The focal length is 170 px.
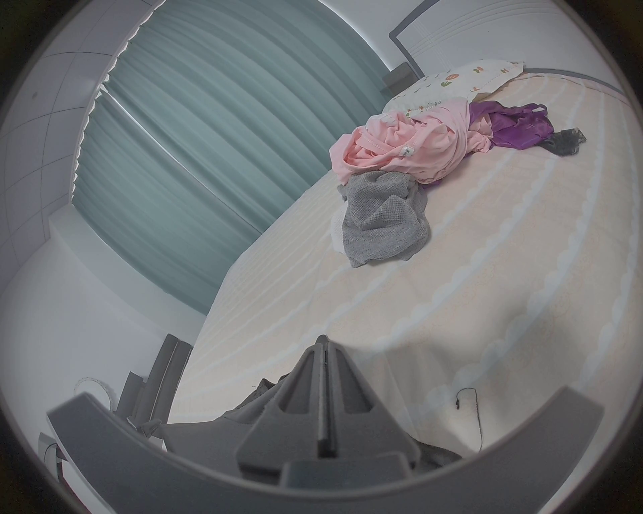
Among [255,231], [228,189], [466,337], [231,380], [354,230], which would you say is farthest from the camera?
[255,231]

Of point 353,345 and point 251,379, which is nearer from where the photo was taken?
point 353,345

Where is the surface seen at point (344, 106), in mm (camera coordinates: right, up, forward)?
(174, 1129, 1047)

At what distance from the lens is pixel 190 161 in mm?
1080

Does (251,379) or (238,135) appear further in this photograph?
(238,135)

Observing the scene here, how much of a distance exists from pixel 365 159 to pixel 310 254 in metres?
0.252

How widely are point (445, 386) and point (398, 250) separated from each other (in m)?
0.157

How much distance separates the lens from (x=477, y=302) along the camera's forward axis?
0.126 meters

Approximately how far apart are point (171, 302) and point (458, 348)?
2746 millimetres

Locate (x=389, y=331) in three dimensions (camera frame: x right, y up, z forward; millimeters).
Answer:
(75, -82, 175)

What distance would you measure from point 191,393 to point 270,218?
1.311 m

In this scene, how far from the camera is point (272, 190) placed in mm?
1310

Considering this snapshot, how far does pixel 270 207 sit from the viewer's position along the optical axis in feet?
4.574

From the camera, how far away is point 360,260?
0.245 metres

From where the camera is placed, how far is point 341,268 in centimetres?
30.8

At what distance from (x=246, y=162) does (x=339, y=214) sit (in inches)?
47.14

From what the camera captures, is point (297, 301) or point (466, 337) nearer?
point (466, 337)

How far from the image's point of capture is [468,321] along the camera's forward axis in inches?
4.83

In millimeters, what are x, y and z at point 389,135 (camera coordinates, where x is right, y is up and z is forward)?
(104, 183, 220)

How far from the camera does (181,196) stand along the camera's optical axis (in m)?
1.250

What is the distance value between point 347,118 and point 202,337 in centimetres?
168.2

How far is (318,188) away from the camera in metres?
0.848

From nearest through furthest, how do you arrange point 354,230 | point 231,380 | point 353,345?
point 353,345
point 354,230
point 231,380
